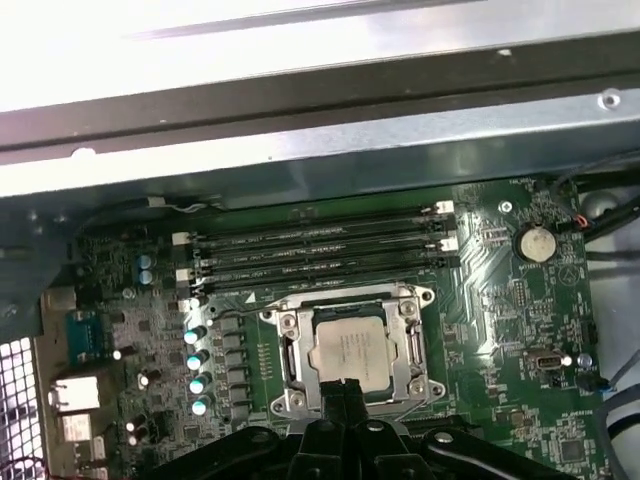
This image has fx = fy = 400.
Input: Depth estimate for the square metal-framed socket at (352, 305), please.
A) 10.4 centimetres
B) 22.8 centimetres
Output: B) 22.8 centimetres
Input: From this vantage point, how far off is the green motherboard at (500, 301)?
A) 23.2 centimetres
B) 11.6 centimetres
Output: A) 23.2 centimetres
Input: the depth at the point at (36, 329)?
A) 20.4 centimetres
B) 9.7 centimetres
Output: A) 20.4 centimetres
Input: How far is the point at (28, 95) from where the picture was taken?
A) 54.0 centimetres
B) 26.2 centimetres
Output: B) 26.2 centimetres
